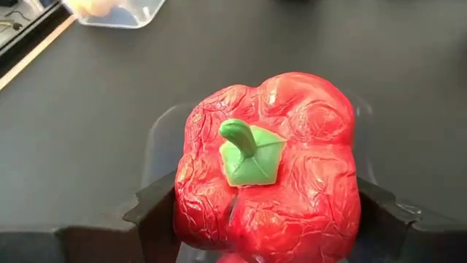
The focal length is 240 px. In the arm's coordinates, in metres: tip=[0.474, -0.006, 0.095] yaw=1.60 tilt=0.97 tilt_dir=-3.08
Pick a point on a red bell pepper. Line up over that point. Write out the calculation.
Red bell pepper: at (269, 164)
Spot straight below the gripper: (257, 174)
Error right in the picture ≈ 0.002 m
Error up in the picture ≈ -0.017 m, ignoring height (the point only appears above the landing spot because of the viewpoint)
Picture right, in the arm's axes = (cos(yaw), sin(yaw)) = (cos(1.60), sin(1.60)) = (-0.029, 1.000)
Picture up, in the arm's axes = (-sin(yaw), cos(yaw)) = (-1.000, -0.029)
Move = error right * picture right + error up * picture up = 0.002 * (-0.029, 1.000) + (-0.017) * (-1.000, -0.029) = (0.017, 0.002) m
Target = tip + move = (0.474, -0.006) + (0.017, 0.002) = (0.491, -0.004) m
Distance to move = sqrt(0.017^2 + 0.002^2) = 0.017 m
Lined up before moving (within 0.02 m)? 0.017 < 0.02, so yes
